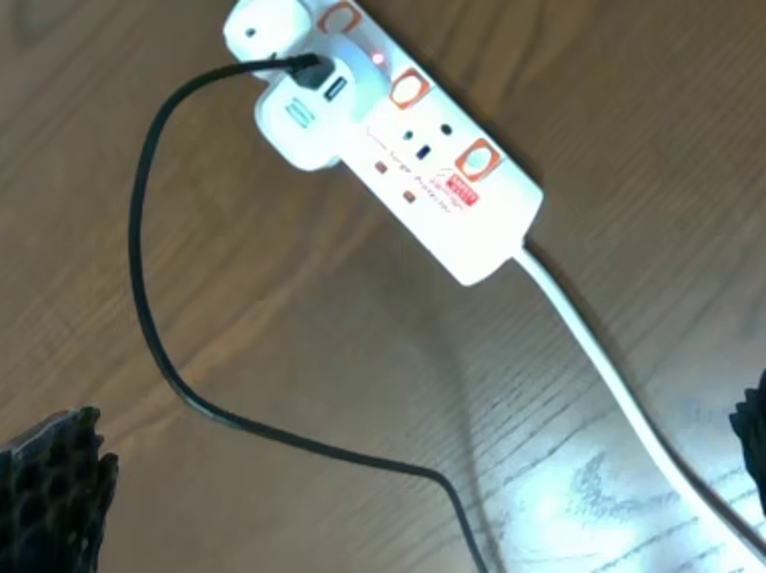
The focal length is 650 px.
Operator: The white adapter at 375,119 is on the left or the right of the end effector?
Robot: left
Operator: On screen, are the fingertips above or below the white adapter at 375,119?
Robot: below
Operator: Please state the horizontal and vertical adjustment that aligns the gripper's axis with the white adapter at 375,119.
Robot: 1.4 centimeters to the left; 3.0 centimeters down
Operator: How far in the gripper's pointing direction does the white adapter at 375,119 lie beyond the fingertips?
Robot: approximately 26.8 centimeters
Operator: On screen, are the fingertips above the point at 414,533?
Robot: yes
